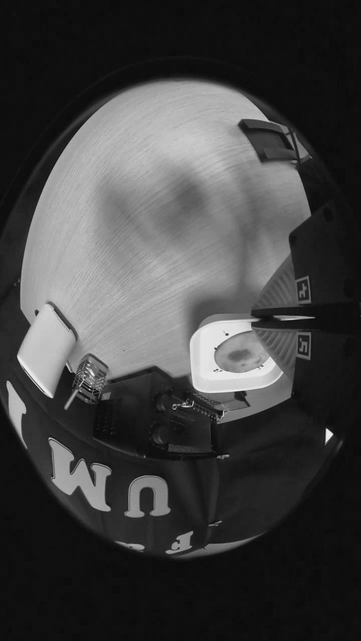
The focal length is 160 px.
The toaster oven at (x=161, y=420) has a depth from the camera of 10.3 inches.
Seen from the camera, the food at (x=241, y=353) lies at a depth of 7.6 inches.
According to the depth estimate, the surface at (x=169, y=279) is 8.1 inches from the camera.
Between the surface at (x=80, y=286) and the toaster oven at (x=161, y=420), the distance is 11.1 inches.
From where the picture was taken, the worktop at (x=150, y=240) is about 6.7 inches away.
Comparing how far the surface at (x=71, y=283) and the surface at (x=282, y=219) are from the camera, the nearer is the surface at (x=282, y=219).
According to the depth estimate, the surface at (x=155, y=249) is 7.0 inches from the camera.
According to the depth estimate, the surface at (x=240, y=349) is 7.4 inches from the camera.
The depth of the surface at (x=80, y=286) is 7.9 inches.
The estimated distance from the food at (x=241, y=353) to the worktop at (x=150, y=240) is 7.3 inches.
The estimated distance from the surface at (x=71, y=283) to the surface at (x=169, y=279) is 7.2 inches.
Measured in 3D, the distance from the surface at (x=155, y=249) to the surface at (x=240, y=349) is 6.5 inches.
